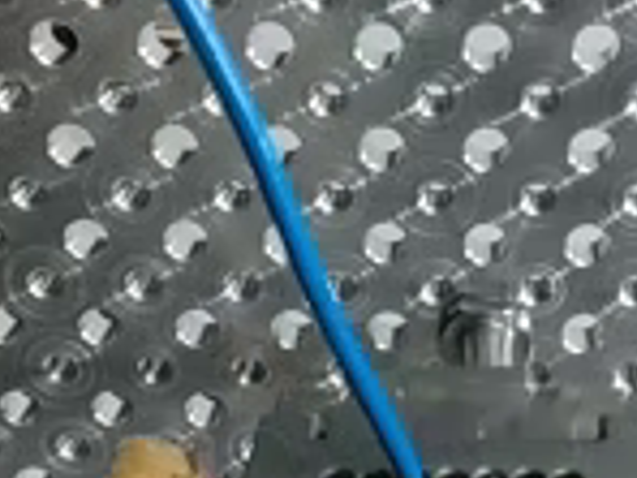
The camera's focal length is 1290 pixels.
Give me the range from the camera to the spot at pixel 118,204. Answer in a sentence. The distance between the lens and the spot at pixel 118,204 is 10.3 inches.
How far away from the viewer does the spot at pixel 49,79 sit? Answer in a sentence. The z-distance from the camera to the spot at pixel 49,79 is 9.9 inches.
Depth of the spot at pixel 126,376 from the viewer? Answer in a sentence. The z-distance from the camera to the spot at pixel 126,376 is 11.0 inches.
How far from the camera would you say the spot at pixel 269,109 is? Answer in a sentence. The depth at the spot at pixel 269,109 is 9.8 inches.
